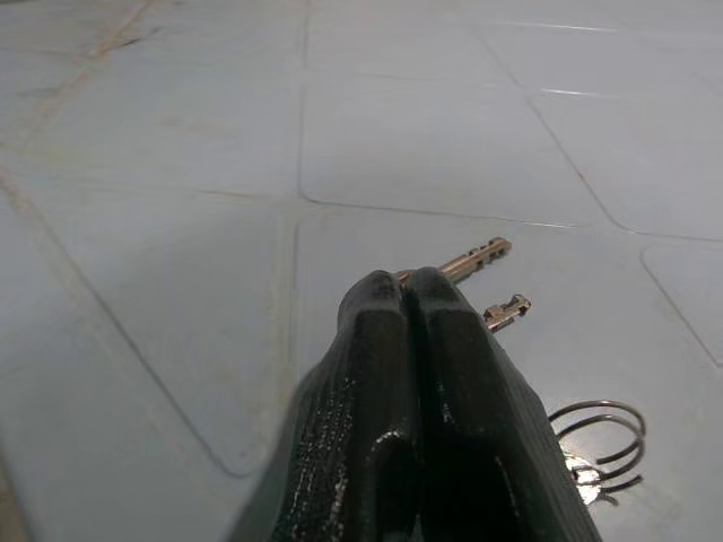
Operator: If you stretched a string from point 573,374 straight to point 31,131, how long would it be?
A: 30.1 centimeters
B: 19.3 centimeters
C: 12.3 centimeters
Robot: B
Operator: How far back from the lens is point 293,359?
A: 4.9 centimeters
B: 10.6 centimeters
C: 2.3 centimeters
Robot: B
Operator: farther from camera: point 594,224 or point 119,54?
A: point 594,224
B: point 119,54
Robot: B
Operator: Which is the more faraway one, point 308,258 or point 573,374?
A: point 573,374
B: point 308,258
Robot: B
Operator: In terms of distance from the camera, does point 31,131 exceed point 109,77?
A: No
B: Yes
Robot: A
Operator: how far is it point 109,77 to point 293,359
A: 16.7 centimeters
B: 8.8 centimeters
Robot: A
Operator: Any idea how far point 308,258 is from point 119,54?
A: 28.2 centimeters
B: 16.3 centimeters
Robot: B
